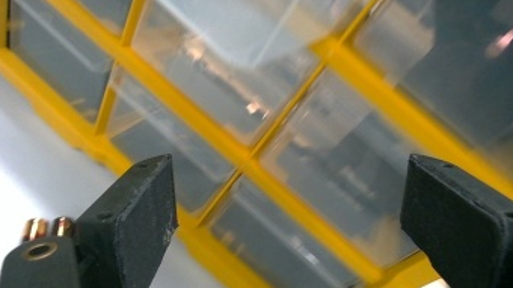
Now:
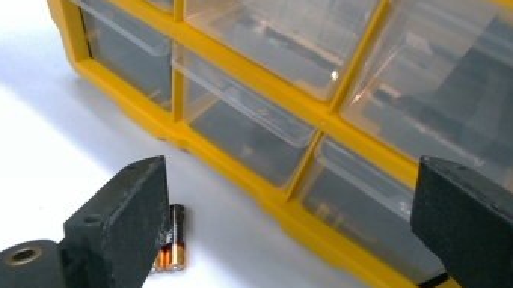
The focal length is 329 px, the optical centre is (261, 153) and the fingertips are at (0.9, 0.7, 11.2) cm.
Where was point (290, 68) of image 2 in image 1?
[222, 112]
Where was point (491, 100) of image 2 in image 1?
[368, 165]
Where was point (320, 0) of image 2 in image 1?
[257, 63]
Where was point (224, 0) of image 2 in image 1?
[169, 35]
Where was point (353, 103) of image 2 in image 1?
[271, 152]
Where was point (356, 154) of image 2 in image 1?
[266, 195]
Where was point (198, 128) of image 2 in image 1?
[119, 145]
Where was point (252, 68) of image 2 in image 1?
[188, 104]
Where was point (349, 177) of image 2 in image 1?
[256, 214]
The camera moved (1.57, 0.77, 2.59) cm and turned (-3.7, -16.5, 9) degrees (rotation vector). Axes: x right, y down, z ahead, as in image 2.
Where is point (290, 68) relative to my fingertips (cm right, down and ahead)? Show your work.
In image 1: (222, 112)
Lens distortion: small
Without the rotation = (222, 112) rotated by (3.7, 16.5, -9) degrees = (309, 89)
Shift in y = 89 - 68 = 21 px
Pixels from centre = 89 - 153 = -64 px
Depth = (focal length × move down - pixels from centre × move ahead) / shift = (329 × 0.77 - (-64) × 2.59) / 21 = (253.33 - (-165.76)) / 21 = 419.09 / 21 = 20.0 cm
Right of the camera = (x - centre x) × depth / focal length = (290 - 261) × 20.0 / 329 = 1.8 cm
Down from the camera = (y - centre y) × depth / focal length = (68 - 153) × 20.0 / 329 = -5.2 cm
Offset = (right, down, depth) - fingertips = (1.8, -5.2, 20.0) - (0.9, 0.7, 11.2) = (0.9, -5.9, 8.8) cm
Is that point where the fingertips would close? no
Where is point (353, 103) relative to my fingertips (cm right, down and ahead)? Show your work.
In image 1: (271, 152)
Lens distortion: small
Without the rotation = (271, 152) rotated by (3.7, 16.5, -9) degrees = (367, 121)
Shift in y = 121 - 103 = 18 px
Pixels from centre = 121 - 153 = -32 px
Depth = (focal length × move down - pixels from centre × move ahead) / shift = (329 × 0.77 - (-32) × 2.59) / 18 = (253.33 - (-82.88)) / 18 = 336.21 / 18 = 18.7 cm
Right of the camera = (x - centre x) × depth / focal length = (353 - 261) × 18.7 / 329 = 5.2 cm
Down from the camera = (y - centre y) × depth / focal length = (103 - 153) × 18.7 / 329 = -2.8 cm
Offset = (right, down, depth) - fingertips = (5.2, -2.8, 18.7) - (0.9, 0.7, 11.2) = (4.3, -3.5, 7.5) cm
Is that point where the fingertips would close? no
